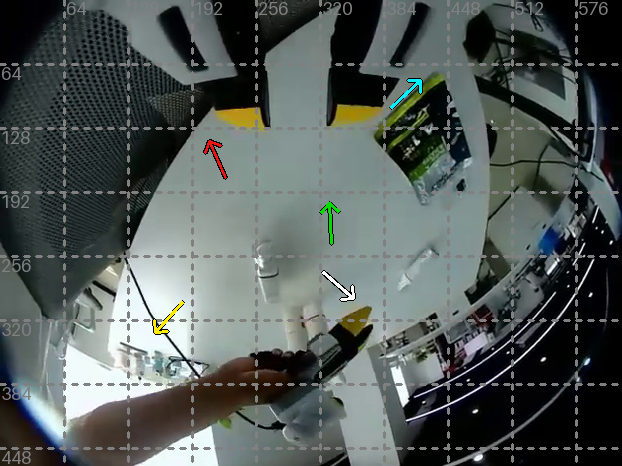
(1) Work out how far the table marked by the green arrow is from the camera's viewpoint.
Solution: Around 235 mm.
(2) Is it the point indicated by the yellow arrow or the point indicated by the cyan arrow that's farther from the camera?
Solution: The point indicated by the yellow arrow.
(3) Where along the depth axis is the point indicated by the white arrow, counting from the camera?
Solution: Around 422 mm.
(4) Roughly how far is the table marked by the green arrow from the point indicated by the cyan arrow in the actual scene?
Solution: Around 177 mm.
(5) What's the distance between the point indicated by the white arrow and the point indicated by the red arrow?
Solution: Around 408 mm.
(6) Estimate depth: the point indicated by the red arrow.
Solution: Around 163 mm.
